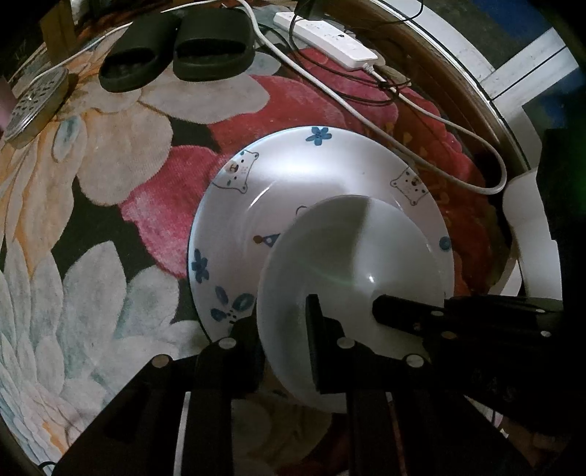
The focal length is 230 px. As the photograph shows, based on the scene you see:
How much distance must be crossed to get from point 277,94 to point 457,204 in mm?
283

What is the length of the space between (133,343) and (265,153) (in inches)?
6.66

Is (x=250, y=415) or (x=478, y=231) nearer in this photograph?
(x=250, y=415)

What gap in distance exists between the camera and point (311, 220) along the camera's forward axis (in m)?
0.109

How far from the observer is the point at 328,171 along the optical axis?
0.163 m

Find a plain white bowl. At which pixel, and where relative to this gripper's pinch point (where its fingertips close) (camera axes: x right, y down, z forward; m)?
(351,256), offset (0.037, -0.027, 0.004)

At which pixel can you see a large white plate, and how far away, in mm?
(293, 175), 154 mm

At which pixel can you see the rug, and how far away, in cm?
(109, 182), 14.4 cm

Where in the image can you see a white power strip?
(325, 35)

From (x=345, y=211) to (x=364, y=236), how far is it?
0.023 meters

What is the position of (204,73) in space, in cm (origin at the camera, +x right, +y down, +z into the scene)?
(-9.4, -18.4, 17.8)

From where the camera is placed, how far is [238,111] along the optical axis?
0.192 metres

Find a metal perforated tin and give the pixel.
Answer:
(37, 102)

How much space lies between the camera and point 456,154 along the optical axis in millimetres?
297

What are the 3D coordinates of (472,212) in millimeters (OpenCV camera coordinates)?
(284, -49, 267)

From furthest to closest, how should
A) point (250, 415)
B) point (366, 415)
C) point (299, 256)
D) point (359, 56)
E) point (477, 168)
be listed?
1. point (477, 168)
2. point (359, 56)
3. point (250, 415)
4. point (299, 256)
5. point (366, 415)

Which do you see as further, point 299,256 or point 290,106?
point 290,106

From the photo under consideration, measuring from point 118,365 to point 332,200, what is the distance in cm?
19.6

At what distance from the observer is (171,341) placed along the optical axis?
0.137m

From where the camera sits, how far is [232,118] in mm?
188

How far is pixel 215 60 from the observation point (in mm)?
176

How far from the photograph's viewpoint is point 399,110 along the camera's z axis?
26.8 cm
